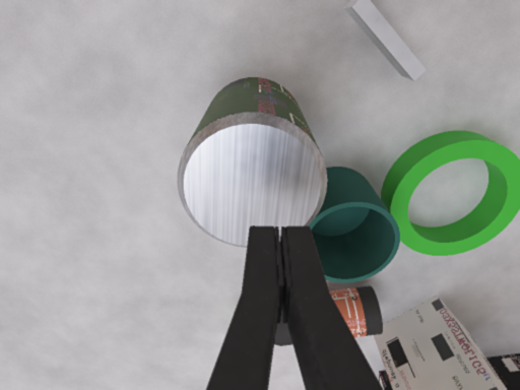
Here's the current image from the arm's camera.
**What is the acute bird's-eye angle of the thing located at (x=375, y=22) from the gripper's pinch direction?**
about 42°

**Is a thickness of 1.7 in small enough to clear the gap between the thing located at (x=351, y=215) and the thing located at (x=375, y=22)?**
yes

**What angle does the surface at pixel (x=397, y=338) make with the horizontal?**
about 90°

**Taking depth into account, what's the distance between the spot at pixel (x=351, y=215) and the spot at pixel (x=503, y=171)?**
about 4.6 in

